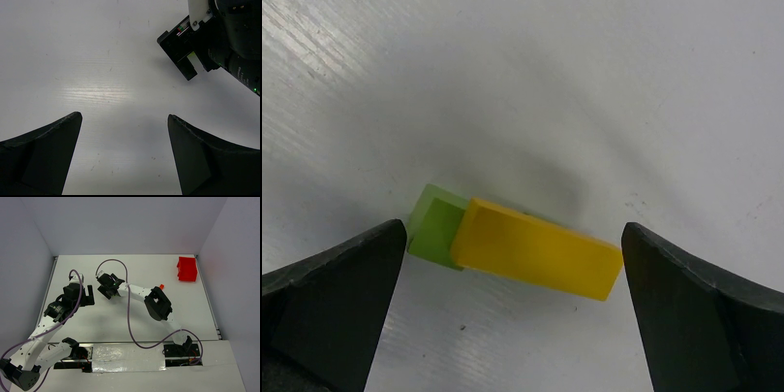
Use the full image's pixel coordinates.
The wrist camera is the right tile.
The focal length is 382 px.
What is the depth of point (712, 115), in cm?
22.3
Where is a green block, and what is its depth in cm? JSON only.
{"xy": [433, 228], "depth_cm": 15.0}
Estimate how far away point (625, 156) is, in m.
0.206
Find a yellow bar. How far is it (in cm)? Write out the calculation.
Position in the image: (537, 250)
Edges: (528, 281), (547, 222)
Span in the image = sqrt((547 - 528)^2 + (281 - 222)^2) = 62 px
Physical span: about 2.6 cm
Depth = focal length * physical span / span in the image = 382 * 2.6 / 62 = 16.0 cm
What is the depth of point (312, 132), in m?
0.150
